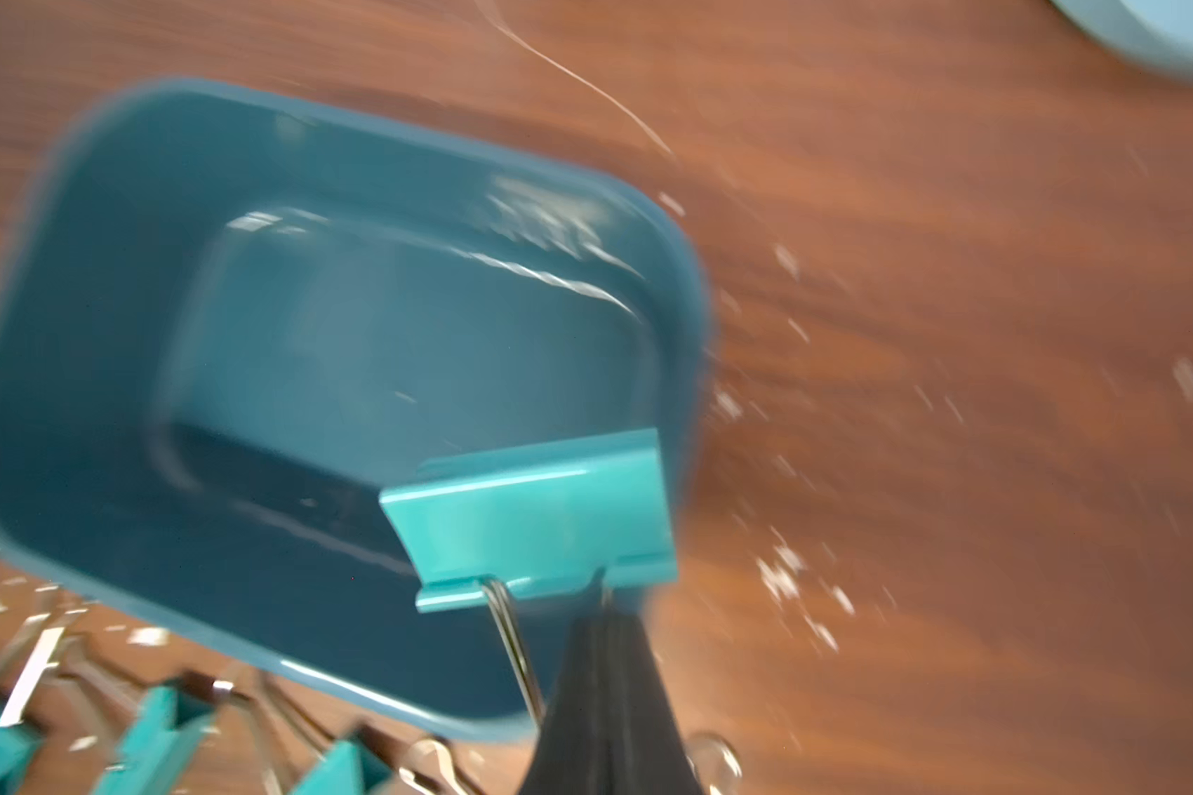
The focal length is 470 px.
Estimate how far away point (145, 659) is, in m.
0.21
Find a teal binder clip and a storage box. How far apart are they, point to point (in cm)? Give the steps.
Teal binder clip: pixel (530, 515), depth ≈ 9.4 cm
Storage box: pixel (36, 259), depth ≈ 17.9 cm
Difference across the image ≈ 20.8 cm
Depth difference = 17.9 - 9.4 = 8.5 cm
Straight-line distance = √(difference across the image² + depth difference²) = √(20.8² + 8.5²) = 22.5 cm
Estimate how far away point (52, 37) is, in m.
0.28
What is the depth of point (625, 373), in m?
0.21
